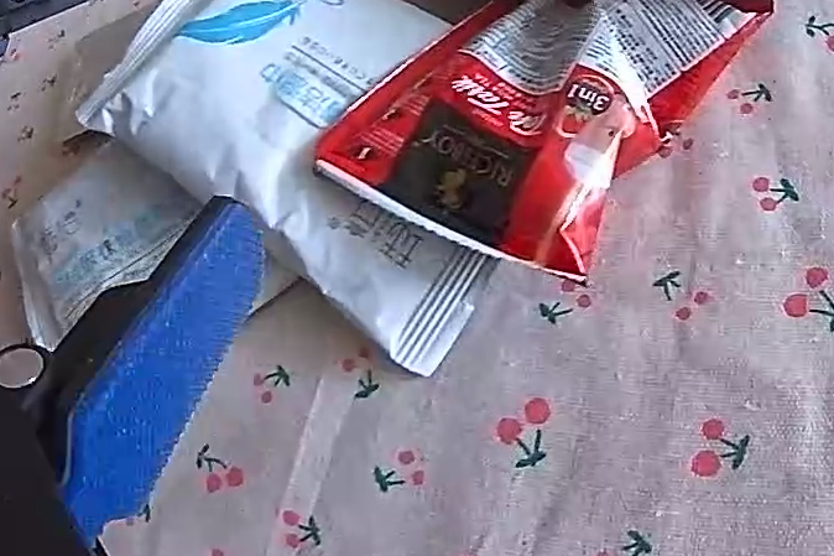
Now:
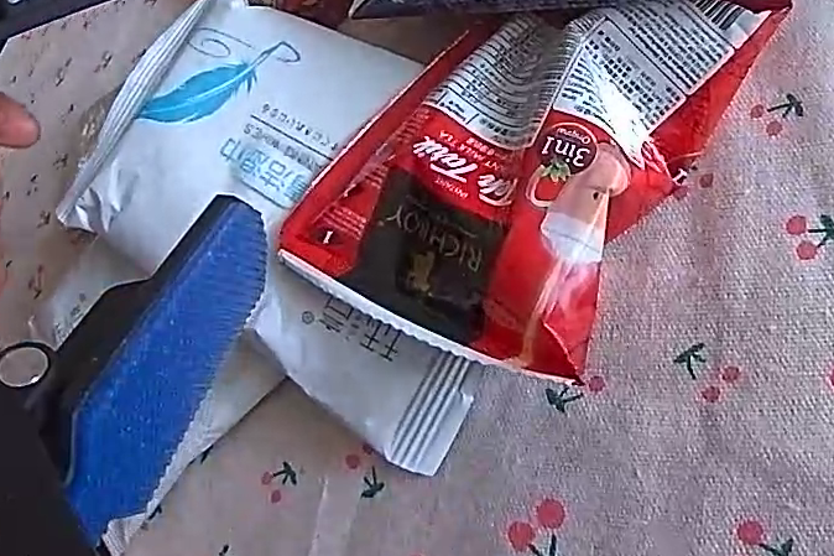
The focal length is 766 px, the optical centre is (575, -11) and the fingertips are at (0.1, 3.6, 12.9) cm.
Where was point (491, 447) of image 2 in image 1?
[485, 352]
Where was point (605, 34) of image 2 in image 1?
[622, 12]
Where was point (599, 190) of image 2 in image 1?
[614, 130]
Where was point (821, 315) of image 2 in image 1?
[777, 255]
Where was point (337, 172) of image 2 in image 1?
[373, 101]
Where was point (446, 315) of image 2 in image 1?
[469, 224]
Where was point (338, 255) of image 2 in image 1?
[372, 169]
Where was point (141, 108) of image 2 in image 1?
[180, 28]
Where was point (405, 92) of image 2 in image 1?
[437, 42]
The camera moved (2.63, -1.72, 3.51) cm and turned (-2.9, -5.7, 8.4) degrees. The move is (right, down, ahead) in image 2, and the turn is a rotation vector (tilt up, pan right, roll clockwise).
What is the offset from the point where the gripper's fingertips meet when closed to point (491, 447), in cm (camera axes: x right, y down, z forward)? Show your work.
In image 1: (485, 352)
Lens distortion: too large to triangulate
Depth by eye ≈ 14.4 cm
Right of the camera ≈ -1.8 cm
Down from the camera ≈ 9.9 cm
From the fingertips = (right, down, depth) − fingertips = (-1.8, 9.9, 14.4) − (0.1, 3.6, 12.9) = (-1.9, 6.3, 1.5) cm
Would closing now pinch that exact spot? no
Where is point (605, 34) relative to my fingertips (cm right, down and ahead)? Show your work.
In image 1: (622, 12)
Lens distortion: small
Without the rotation = (622, 12) rotated by (2.9, 5.7, -8.4) degrees = (699, -39)
Disparity in x = 699 − 605 = 94 px
Pixels from centre = 699 − 575 = 124 px
Depth = (focal length × move right − pixels from centre × move ahead) / disparity = (766 × 2.63 − 124 × 3.51) / 94 = (2014.58 − 435.24) / 94 = 1579.34 / 94 = 16.8 cm
Right of the camera = (x − centre x) × depth / focal length = (605 − 575) × 16.8 / 766 = 0.7 cm
Down from the camera = (y − centre y) × depth / focal length = (34 − (-11)) × 16.8 / 766 = 1.0 cm
From the fingertips = (right, down, depth) − fingertips = (0.7, 1.0, 16.8) − (0.1, 3.6, 12.9) = (0.6, -2.6, 3.9) cm
Would closing now pinch that exact spot? no
